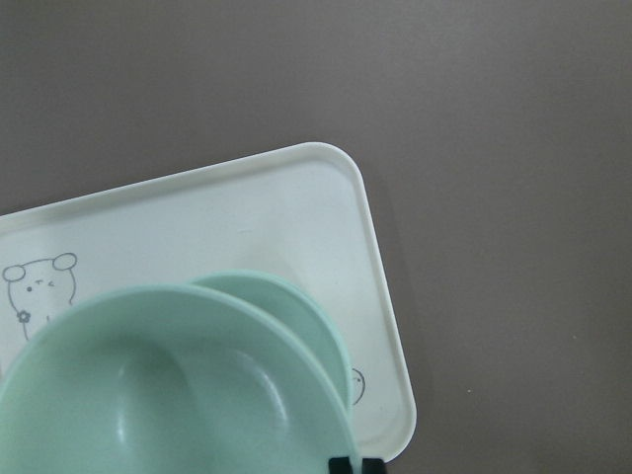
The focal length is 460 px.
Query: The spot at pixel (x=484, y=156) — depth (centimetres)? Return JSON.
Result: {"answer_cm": 31}
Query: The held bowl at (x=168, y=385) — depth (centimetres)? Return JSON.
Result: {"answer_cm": 22}
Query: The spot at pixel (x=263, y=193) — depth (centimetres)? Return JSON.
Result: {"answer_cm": 32}
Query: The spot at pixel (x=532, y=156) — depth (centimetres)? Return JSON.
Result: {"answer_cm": 31}
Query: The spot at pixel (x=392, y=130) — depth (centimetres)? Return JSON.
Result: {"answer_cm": 32}
